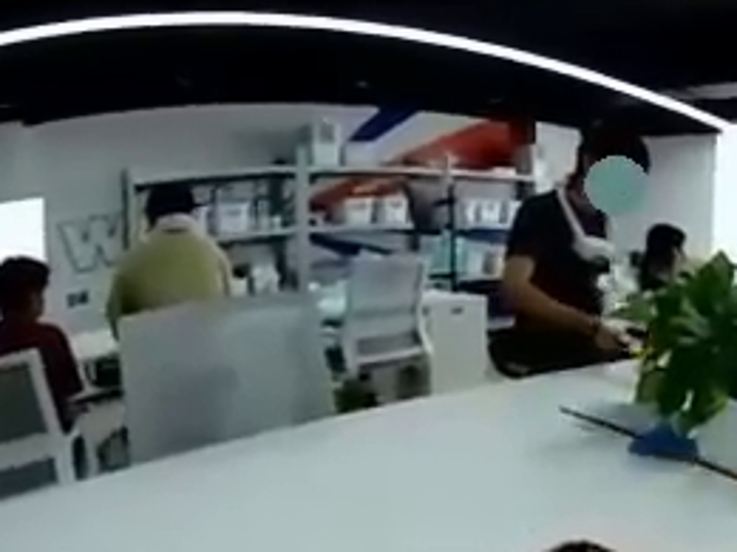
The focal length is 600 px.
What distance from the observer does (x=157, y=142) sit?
431.6cm

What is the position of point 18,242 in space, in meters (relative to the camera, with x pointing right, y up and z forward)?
(-1.770, 0.315, 2.686)

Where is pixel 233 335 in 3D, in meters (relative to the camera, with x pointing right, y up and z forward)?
(-0.287, -0.114, 1.260)

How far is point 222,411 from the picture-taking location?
120.5 centimetres

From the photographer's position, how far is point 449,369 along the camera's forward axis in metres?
2.999

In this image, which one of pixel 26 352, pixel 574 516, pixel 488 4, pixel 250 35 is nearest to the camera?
pixel 574 516

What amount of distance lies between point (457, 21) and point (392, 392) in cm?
249.0

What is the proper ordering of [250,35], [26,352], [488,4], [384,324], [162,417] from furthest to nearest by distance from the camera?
[250,35]
[488,4]
[384,324]
[26,352]
[162,417]

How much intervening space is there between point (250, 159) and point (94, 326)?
5.497 feet

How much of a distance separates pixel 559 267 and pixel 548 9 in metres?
2.592

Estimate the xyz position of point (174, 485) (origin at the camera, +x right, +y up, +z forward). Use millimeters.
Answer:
(-321, -308, 883)

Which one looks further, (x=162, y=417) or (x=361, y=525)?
(x=162, y=417)

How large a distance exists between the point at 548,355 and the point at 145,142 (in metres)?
3.665

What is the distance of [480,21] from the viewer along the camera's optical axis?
3747mm

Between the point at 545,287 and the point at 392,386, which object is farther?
the point at 392,386

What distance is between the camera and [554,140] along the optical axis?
17.886 ft

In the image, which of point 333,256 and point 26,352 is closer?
point 26,352

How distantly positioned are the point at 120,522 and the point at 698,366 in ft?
2.799

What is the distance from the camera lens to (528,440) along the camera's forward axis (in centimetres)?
95.8

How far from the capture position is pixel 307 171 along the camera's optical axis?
14.887ft

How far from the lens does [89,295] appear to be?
13.484ft

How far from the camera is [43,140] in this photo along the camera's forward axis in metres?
3.982

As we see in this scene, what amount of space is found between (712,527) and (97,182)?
14.604 feet
